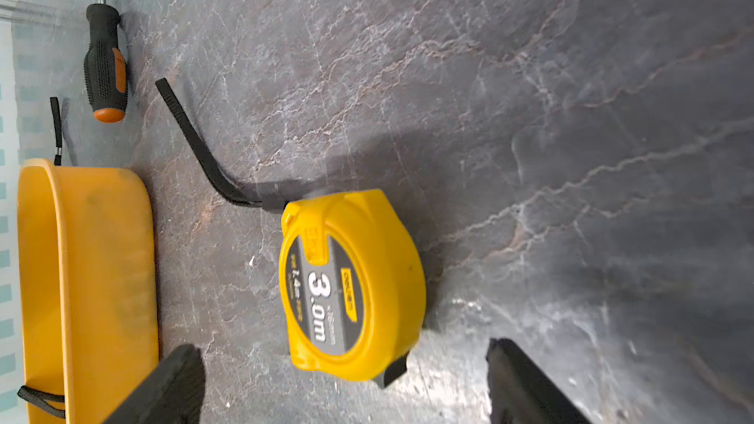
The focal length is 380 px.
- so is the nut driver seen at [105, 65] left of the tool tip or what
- yep
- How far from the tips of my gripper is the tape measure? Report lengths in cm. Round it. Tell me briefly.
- 3cm.
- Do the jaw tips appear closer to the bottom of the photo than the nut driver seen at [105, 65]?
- Yep.
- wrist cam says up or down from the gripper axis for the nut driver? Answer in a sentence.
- I'd say up.
